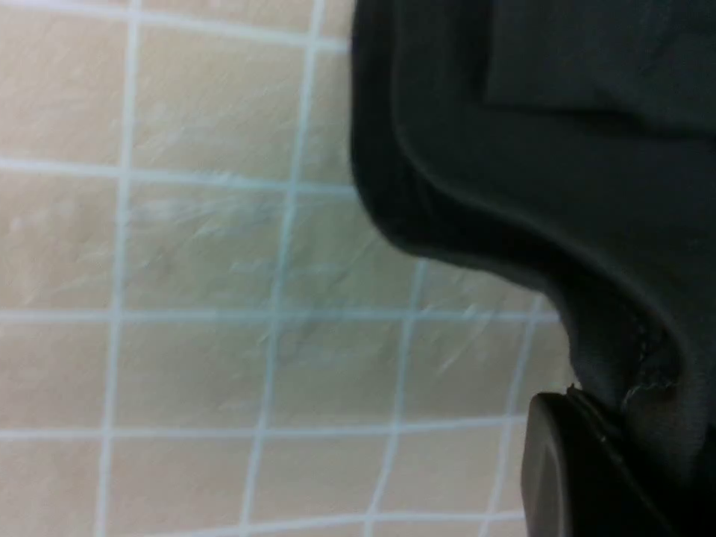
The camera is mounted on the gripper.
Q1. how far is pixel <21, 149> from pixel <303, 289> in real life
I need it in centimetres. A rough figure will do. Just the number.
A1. 9

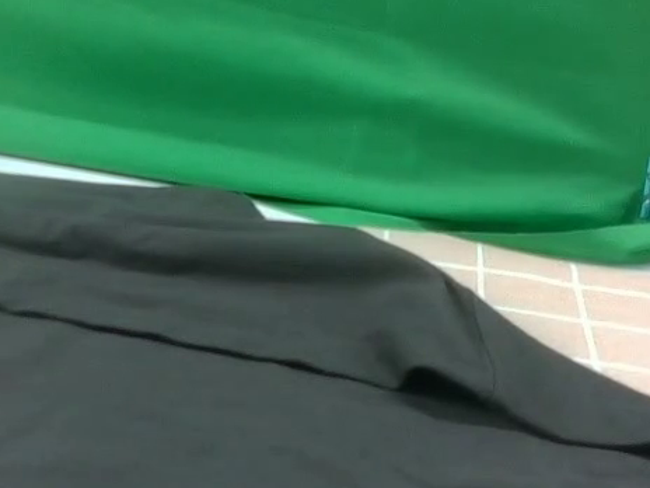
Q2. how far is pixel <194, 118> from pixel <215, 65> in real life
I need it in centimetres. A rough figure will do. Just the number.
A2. 3

